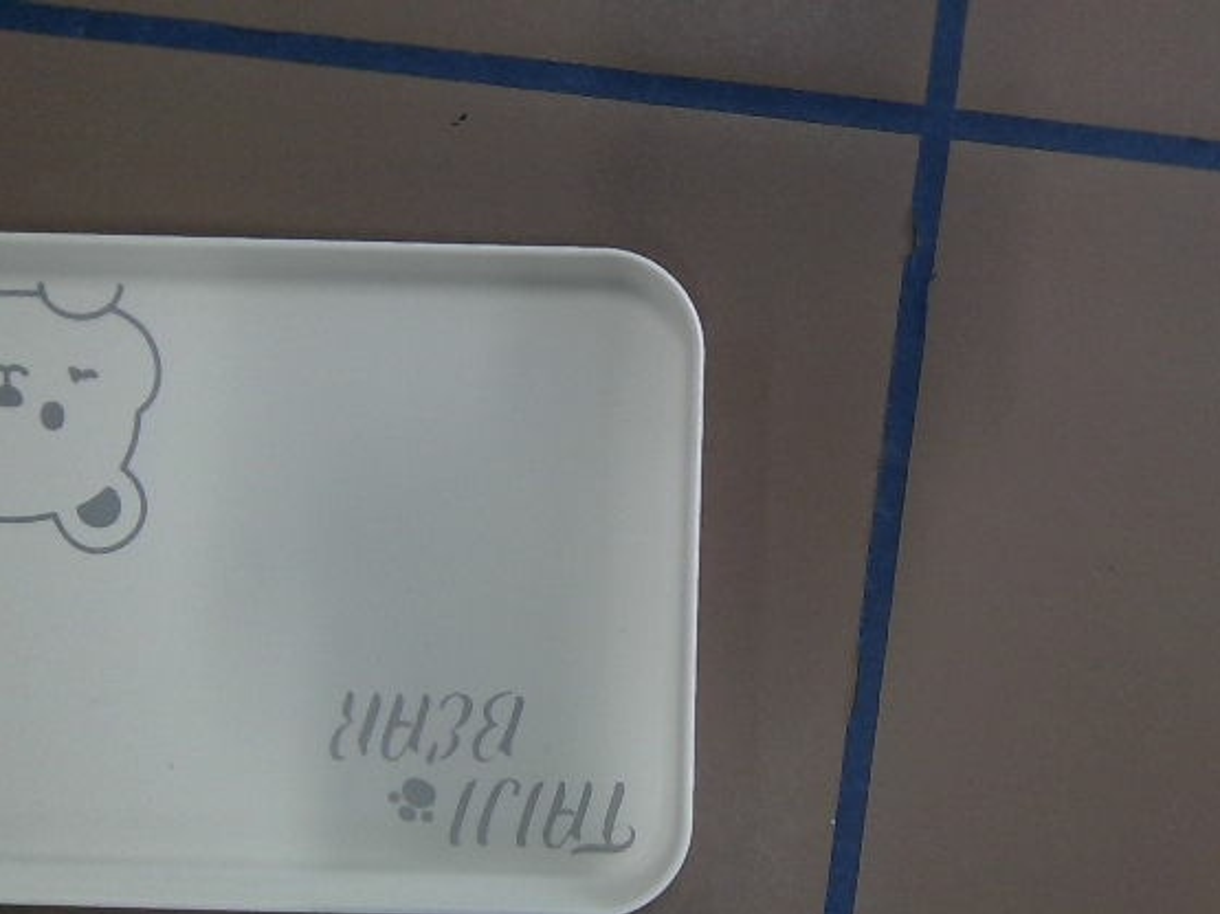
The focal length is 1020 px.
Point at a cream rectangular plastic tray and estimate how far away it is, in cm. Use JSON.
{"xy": [346, 504], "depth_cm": 34.6}
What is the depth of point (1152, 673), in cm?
35.4
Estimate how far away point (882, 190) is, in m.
0.345
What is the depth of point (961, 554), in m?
0.351
